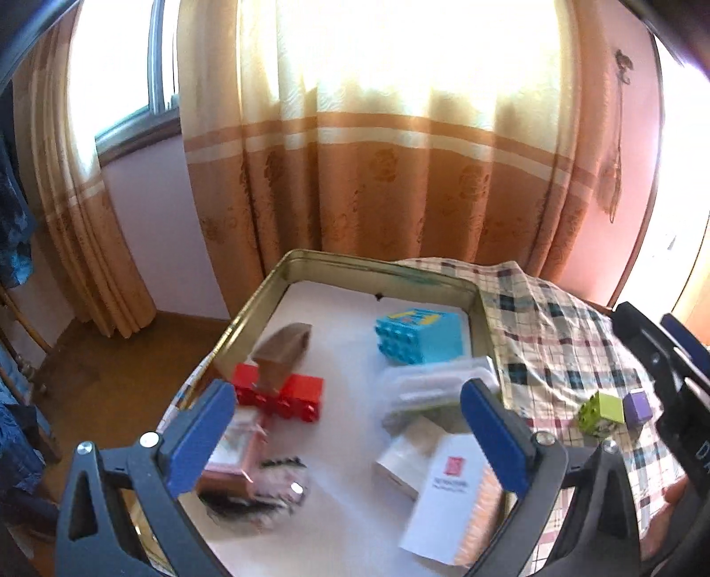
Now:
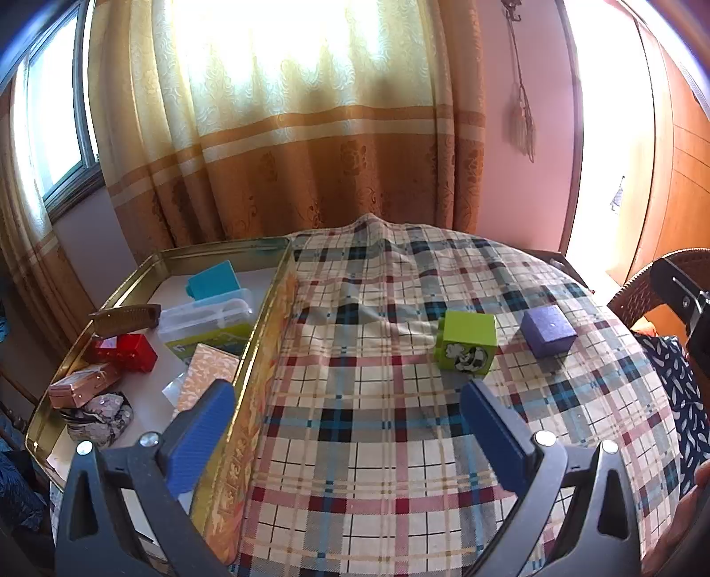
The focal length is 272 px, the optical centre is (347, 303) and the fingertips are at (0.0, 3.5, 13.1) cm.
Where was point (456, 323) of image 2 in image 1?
[605, 402]
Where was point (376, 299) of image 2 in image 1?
[534, 361]
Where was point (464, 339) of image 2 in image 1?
[610, 416]
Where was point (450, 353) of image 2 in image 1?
[597, 424]
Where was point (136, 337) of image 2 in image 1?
[316, 383]
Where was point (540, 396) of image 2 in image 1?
[628, 457]
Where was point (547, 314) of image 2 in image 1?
[640, 397]
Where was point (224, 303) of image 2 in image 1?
[468, 373]
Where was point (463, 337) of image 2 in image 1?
[611, 415]
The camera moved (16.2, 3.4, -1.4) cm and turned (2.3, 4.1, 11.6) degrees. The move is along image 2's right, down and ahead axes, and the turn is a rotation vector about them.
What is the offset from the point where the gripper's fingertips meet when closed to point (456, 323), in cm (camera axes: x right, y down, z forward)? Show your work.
In image 1: (605, 402)
Lens distortion: too large to triangulate
Depth ≈ 17.8 cm
Right of the camera ≈ 7.6 cm
Down from the camera ≈ 1.4 cm
Offset = (right, down, depth) - fingertips = (7.6, 1.4, 17.8) - (0.0, 3.5, 13.1) = (7.6, -2.1, 4.7) cm
Between the fingers? no
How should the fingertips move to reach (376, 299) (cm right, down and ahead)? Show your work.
In image 1: (534, 361)
Lens distortion: too large to triangulate
Depth ≈ 25.9 cm
Right of the camera = (x - centre x) * depth / focal length = (376 - 347) * 25.9 / 272 = 2.8 cm
Down from the camera = (y - centre y) * depth / focal length = (299 - 303) * 25.9 / 272 = -0.4 cm
Offset = (right, down, depth) - fingertips = (2.8, -0.4, 25.9) - (0.0, 3.5, 13.1) = (2.8, -3.9, 12.8) cm
Between the fingers? no
